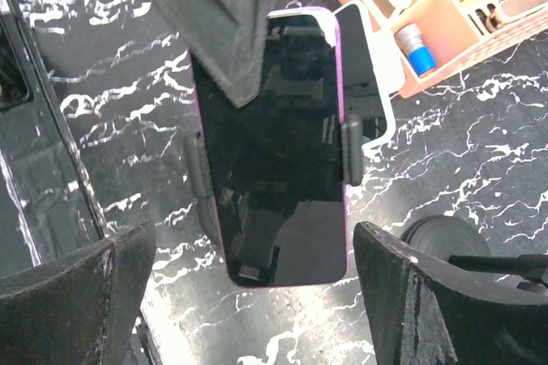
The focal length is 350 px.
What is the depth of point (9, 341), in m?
0.065
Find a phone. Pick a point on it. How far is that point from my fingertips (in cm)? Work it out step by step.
Where the fingertips would meet: pixel (252, 227), depth ≈ 14.9 cm
Phone: pixel (274, 143), depth ≈ 17.6 cm
Forward = object depth - fingertip depth = 17.6 - 14.9 = 2.7 cm
Right of the fingertips ≈ 0.9 cm
Down from the fingertips ≈ -3.9 cm
Total distance = √(forward² + right² + down²) = √(2.7² + 0.9² + (-3.9)²) = 4.8 cm
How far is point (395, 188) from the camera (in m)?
0.430
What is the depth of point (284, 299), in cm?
38.3
